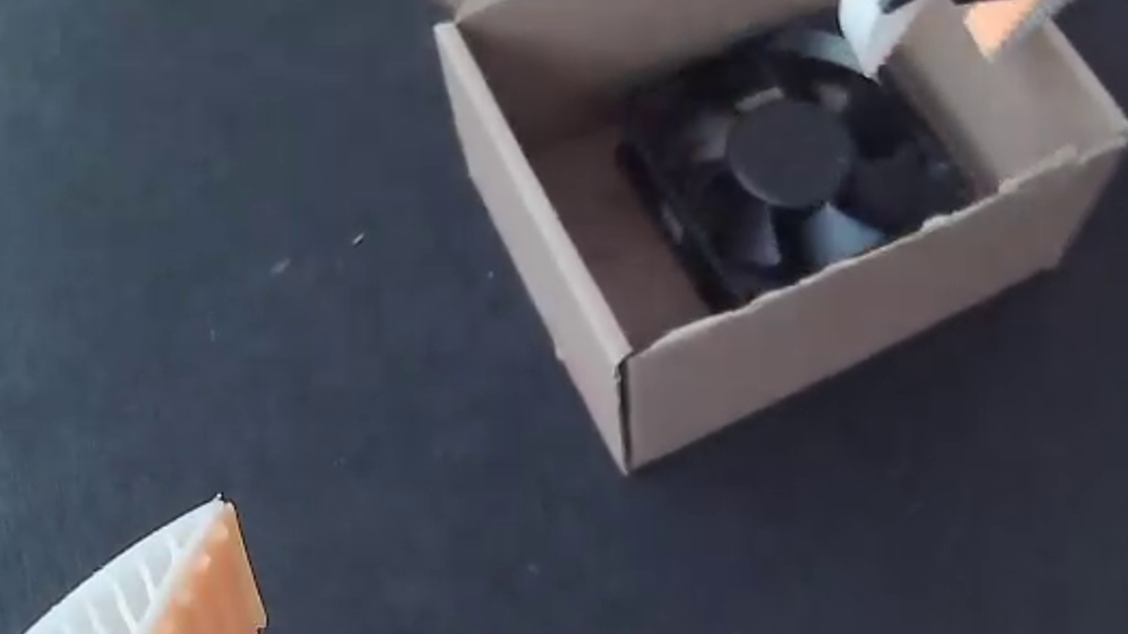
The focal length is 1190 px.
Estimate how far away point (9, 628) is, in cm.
33.8
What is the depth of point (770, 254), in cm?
37.5
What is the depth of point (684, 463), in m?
0.380
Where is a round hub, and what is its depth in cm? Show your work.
Pixel: (789, 149)
Edge pixels: (734, 125), (844, 180)
Size in pixels = √((844 - 734)² + (180 - 125)²) = 123 px
True size ≈ 4.1 cm
Distance = focal length × true size / size in pixels = 1190 × 4.1 / 123 = 39.7 cm
